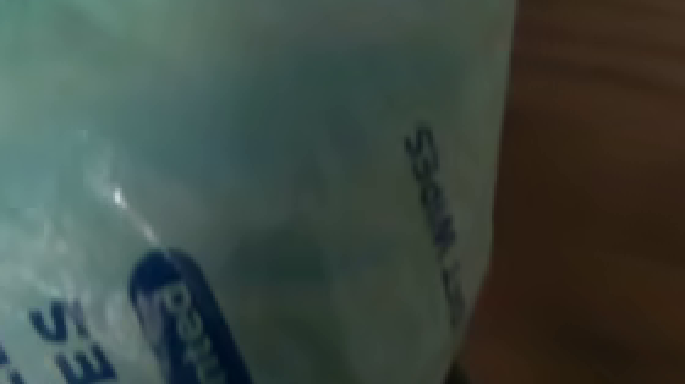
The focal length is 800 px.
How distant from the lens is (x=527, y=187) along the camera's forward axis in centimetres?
22.3

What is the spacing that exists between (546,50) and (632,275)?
65 millimetres

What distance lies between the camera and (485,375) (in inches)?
8.52

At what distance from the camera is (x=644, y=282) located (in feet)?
0.739

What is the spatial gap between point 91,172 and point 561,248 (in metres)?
0.182

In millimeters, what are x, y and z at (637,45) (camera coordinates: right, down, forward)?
(84, -43, 233)

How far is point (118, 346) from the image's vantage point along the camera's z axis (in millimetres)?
60

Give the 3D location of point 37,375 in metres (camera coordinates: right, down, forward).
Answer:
(-0.023, 0.014, 0.061)

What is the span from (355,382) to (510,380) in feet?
0.528

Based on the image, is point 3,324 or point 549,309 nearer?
point 3,324

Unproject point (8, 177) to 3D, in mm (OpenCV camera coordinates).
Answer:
(-25, -1, 59)

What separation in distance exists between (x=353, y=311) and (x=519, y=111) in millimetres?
169

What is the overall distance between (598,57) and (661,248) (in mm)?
55

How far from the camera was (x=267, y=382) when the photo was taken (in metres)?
0.063

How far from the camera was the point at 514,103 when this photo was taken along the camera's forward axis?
0.737 feet

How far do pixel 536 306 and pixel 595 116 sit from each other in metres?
0.056

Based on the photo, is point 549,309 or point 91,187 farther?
point 549,309

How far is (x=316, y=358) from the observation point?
2.52 inches

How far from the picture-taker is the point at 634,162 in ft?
0.750

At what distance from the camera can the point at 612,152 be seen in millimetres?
228
